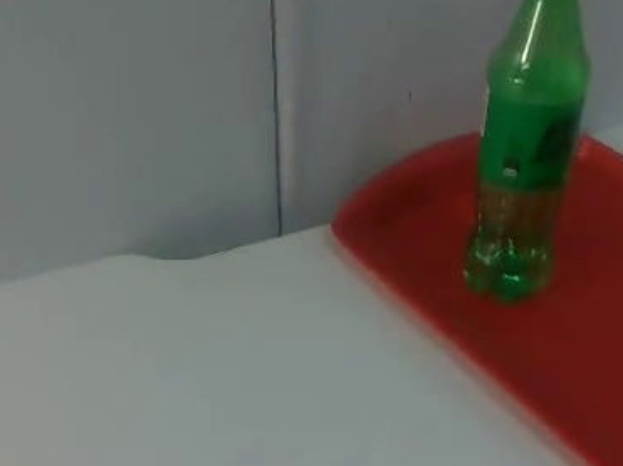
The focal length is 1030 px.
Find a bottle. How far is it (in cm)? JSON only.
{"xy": [538, 69], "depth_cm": 60.8}
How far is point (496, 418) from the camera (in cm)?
63.4
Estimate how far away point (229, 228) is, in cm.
80.0
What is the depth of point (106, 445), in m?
0.622
